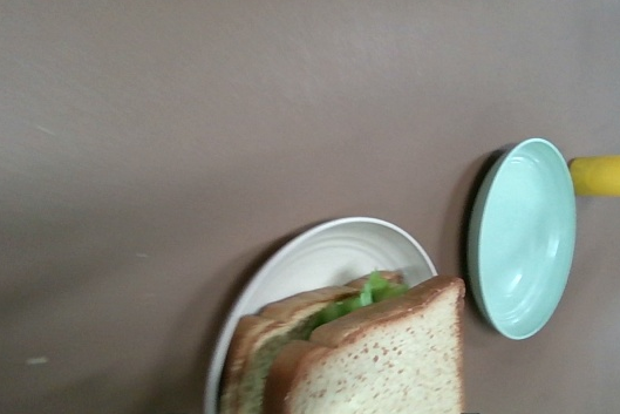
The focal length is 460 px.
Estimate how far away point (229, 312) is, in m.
0.260
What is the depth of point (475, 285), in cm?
40.7
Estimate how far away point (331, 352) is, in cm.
23.1
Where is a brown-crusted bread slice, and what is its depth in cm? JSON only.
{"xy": [363, 399], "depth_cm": 25.1}
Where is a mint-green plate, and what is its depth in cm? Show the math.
Position in the image: (522, 225)
Endpoints: (517, 339), (525, 141)
Size in the image = sqrt((525 - 517)^2 + (339 - 141)^2) = 198 px
Actual size ≈ 19.5 cm
Distance = focal length * actual size / size in the image = 460 * 19.5 / 198 = 45.3 cm
